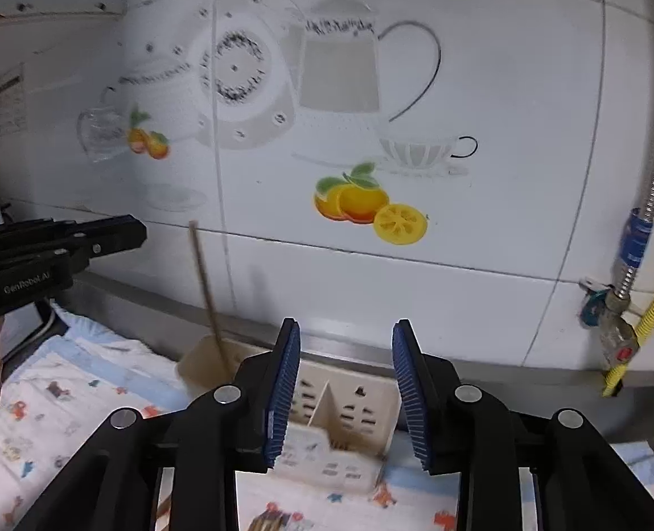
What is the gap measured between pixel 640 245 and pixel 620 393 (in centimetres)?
21.1

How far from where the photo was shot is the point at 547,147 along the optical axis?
0.731ft

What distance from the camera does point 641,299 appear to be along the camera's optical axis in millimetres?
249

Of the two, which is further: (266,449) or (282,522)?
(282,522)

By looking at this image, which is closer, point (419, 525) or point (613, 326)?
point (613, 326)

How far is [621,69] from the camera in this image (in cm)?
16.8

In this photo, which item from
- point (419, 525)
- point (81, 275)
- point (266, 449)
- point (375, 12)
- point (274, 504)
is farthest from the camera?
point (81, 275)

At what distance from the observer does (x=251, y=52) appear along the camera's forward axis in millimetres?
253

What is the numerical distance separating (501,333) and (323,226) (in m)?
0.206

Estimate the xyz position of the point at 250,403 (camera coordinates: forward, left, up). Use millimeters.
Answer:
(78, 18, -33)

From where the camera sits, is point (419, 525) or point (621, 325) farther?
point (419, 525)

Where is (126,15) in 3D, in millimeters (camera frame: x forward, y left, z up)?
(257, 220, 260)

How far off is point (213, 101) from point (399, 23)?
0.579 ft

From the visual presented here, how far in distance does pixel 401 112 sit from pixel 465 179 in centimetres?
7.4

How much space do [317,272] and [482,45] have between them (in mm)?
250

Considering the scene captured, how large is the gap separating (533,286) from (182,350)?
0.416 m

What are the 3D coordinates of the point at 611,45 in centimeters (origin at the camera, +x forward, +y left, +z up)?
(16.2, -22.0, 16.7)

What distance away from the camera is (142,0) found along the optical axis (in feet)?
0.806

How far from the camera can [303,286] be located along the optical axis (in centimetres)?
35.6

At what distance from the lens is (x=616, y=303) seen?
0.743 feet

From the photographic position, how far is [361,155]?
0.896 feet

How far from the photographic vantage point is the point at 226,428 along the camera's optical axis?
0.070 m

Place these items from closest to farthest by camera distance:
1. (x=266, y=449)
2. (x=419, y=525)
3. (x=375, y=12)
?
(x=266, y=449) < (x=375, y=12) < (x=419, y=525)
